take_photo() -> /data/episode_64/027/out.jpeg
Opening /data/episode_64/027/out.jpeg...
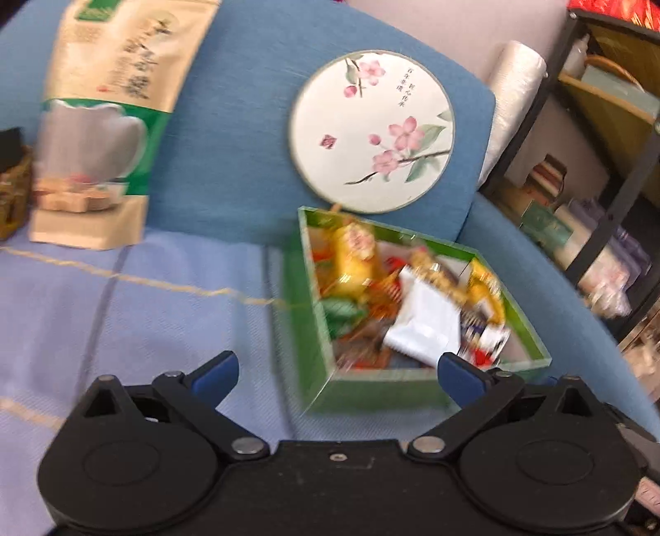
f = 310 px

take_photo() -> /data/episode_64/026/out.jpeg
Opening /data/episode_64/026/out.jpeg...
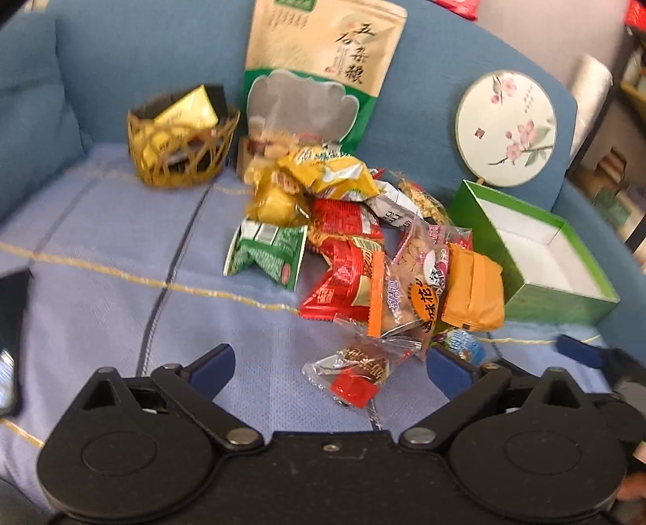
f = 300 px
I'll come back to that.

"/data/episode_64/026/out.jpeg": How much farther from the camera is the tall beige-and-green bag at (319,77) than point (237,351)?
0.096 m.
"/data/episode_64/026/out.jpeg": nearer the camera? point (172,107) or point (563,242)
Point (172,107).
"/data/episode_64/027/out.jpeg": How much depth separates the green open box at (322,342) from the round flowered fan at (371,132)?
0.114 m.
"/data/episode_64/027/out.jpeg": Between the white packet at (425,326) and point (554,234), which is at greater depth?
Point (554,234).
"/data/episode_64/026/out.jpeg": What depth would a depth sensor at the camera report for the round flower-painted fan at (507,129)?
0.370 m.
